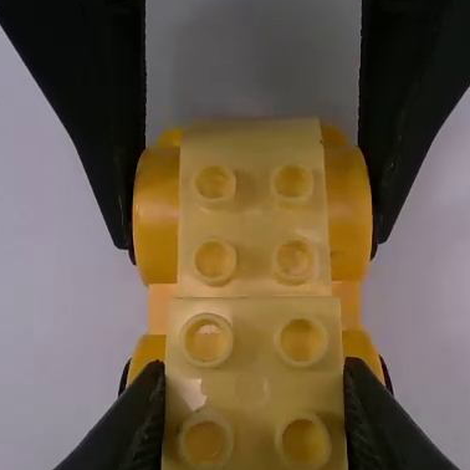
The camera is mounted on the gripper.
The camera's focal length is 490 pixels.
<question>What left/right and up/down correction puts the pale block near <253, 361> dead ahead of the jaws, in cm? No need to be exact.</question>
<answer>Left: 0 cm and up: 1 cm.</answer>
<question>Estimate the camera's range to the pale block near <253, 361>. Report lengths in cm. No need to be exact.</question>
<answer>9 cm.</answer>
